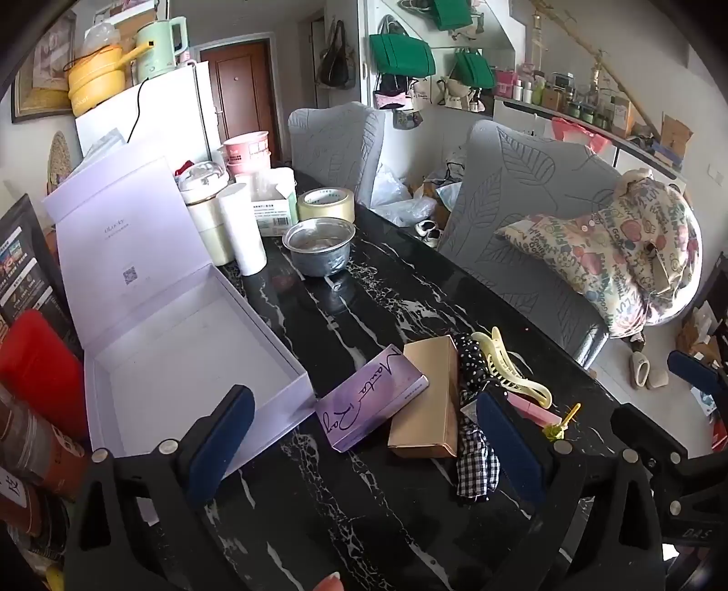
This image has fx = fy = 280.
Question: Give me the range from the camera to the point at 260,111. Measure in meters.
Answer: That's 2.809 m.

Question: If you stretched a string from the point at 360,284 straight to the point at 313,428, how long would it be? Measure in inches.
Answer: Around 7.8 in, point to point.

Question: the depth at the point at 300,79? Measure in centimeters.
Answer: Around 216.7 cm.

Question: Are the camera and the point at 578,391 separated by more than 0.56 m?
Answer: no

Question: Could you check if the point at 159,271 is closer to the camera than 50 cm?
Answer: yes

